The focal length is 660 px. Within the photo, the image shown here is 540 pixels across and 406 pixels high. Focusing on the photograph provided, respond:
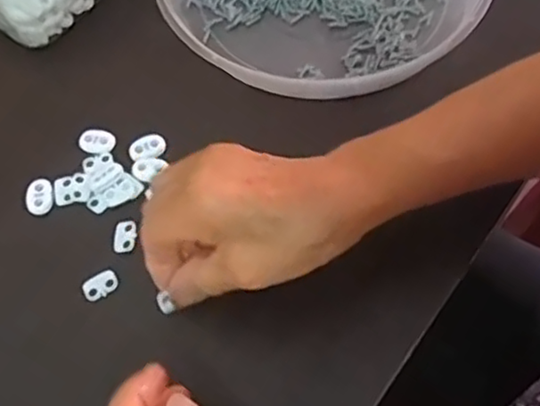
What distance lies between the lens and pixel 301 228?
1.003 feet

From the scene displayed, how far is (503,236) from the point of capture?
0.535 m

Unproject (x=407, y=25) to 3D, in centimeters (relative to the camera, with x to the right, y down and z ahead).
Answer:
(9.7, -12.5, 44.7)

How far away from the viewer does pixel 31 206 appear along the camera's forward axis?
0.403 meters

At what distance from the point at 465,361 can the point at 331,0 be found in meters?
0.305

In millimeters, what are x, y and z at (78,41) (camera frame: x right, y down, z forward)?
(-138, -117, 467)

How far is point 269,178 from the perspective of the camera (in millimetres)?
308

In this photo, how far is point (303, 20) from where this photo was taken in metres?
0.459

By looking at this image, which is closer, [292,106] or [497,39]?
[292,106]

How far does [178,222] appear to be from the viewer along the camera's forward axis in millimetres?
312

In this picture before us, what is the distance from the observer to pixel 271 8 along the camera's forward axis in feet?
1.514

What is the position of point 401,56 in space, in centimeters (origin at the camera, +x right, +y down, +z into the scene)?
(8.9, -9.9, 43.2)

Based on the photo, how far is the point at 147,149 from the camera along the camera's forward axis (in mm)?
413

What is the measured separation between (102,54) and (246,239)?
0.746 feet

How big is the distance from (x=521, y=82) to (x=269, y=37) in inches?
7.49

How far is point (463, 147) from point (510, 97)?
0.041 m

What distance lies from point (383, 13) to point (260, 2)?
0.291ft

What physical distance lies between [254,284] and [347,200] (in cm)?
5.9

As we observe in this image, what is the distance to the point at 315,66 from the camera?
0.437m
